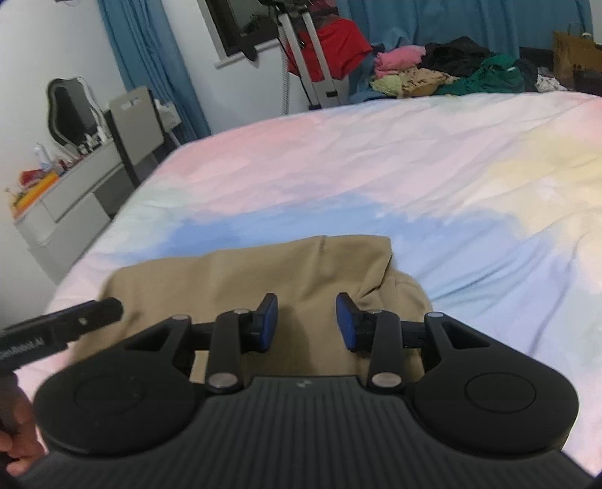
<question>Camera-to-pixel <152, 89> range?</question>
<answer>60.6 inches</answer>
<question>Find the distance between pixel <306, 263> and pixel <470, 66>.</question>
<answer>48.0 inches</answer>
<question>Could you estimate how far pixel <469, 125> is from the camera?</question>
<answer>13.6 inches</answer>
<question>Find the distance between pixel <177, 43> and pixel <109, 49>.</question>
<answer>23.2 inches</answer>
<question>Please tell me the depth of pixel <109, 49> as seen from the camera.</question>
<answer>51.6 inches</answer>
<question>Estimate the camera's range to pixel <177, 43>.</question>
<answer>55.3 inches</answer>
